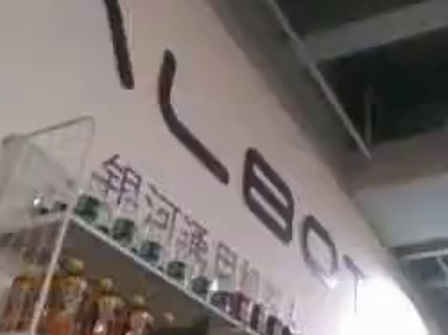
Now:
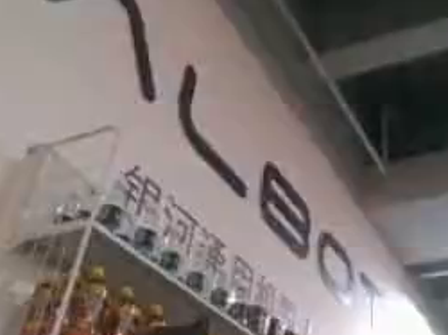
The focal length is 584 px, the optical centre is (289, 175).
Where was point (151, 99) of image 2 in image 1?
[129, 86]
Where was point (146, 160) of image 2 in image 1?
[124, 148]
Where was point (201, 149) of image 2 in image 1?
[182, 136]
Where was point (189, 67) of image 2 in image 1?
[167, 52]
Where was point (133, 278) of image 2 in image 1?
[113, 269]
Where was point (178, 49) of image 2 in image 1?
[156, 34]
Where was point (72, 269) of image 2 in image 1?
[50, 262]
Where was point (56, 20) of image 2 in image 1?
[30, 8]
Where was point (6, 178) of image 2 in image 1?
out of view
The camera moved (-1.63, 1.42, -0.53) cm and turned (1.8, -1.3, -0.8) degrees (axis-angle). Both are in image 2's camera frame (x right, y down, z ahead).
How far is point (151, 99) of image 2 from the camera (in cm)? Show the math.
In image 1: (129, 86)
Lens distortion: small
With the camera's turn undone = (129, 86) rotated by (-1.8, 1.3, 0.8) degrees = (145, 103)
Disparity in x = 145 - 151 = -6 px, too small to triangulate
Depth by eye ~ 163.9 cm
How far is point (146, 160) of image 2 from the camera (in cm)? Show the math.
In image 1: (124, 148)
Lens distortion: small
With the camera's turn undone = (124, 148) rotated by (-1.8, 1.3, 0.8) degrees = (139, 164)
Disparity in x = 139 - 146 = -7 px, too small to triangulate
Depth by eye ~ 155.2 cm
